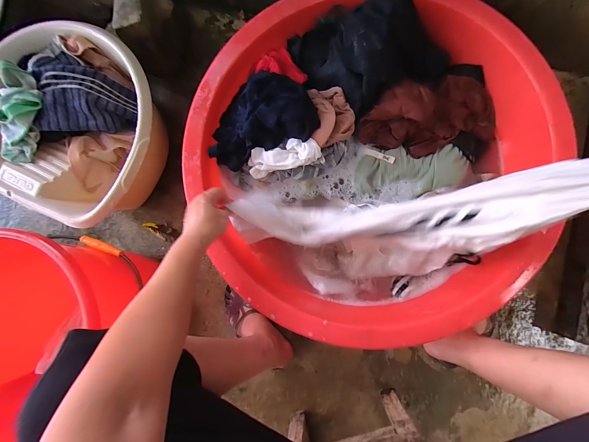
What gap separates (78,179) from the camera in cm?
58.6

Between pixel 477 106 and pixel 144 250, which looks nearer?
pixel 477 106

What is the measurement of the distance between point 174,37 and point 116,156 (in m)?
0.340

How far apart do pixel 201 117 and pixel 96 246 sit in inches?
12.15

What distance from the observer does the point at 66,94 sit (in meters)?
0.546

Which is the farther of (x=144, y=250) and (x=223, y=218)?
(x=144, y=250)

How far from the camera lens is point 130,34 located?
22.71 inches

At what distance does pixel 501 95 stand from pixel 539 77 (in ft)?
0.202

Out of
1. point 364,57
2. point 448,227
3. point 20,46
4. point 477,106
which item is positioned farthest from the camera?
point 20,46

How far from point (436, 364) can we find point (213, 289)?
54.0 cm

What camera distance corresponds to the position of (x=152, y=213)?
681 mm

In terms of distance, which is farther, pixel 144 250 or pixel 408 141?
pixel 144 250

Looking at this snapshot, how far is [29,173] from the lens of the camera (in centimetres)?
56.0

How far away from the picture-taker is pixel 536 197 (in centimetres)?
30.8

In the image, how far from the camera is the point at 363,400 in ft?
1.885

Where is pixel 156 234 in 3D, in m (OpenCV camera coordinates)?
(-0.350, 0.035, 0.655)

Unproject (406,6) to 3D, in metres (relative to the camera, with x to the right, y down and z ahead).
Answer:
(0.200, -0.382, 0.460)

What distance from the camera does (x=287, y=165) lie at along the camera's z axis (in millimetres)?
515

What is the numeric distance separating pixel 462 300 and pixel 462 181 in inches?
9.70

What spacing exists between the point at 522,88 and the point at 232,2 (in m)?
0.704

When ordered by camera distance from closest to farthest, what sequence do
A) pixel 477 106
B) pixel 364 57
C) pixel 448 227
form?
pixel 448 227 → pixel 364 57 → pixel 477 106

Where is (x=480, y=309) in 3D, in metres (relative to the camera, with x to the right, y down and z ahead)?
(0.306, 0.146, 0.427)

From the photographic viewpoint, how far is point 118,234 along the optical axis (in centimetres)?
66.4
